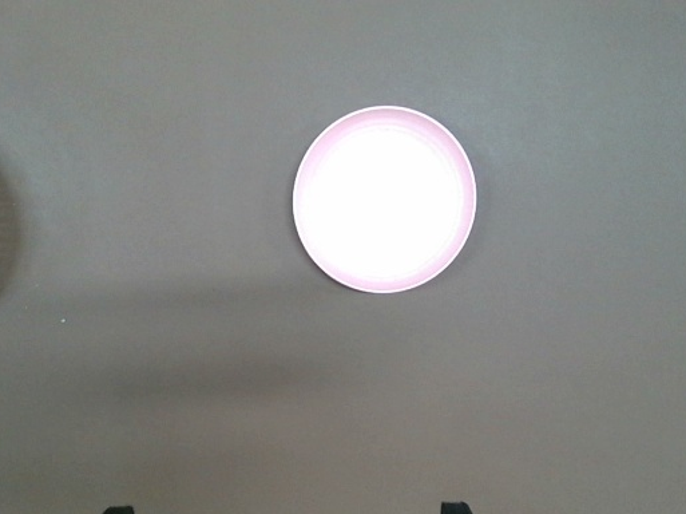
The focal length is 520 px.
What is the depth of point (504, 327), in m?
0.60
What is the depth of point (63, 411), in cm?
65.3
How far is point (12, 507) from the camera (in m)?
0.69
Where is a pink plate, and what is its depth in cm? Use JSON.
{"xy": [387, 190], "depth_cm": 56.5}
